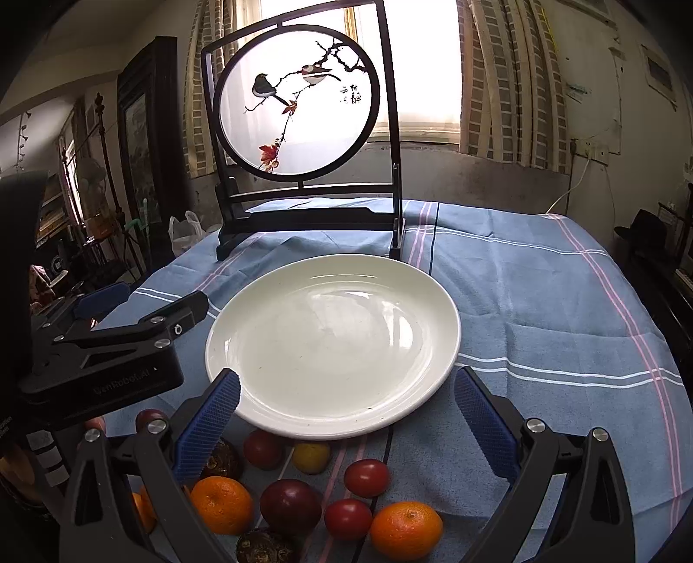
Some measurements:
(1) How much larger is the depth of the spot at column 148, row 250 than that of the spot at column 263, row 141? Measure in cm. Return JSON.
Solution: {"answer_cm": 101.9}
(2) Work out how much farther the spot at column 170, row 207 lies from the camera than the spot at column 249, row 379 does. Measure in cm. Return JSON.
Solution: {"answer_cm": 101.0}
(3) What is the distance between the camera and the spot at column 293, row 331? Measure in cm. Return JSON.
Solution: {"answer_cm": 28.8}
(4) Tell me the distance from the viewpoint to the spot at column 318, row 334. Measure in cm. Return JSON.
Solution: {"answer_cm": 28.2}
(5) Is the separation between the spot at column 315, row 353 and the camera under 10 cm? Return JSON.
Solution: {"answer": false}
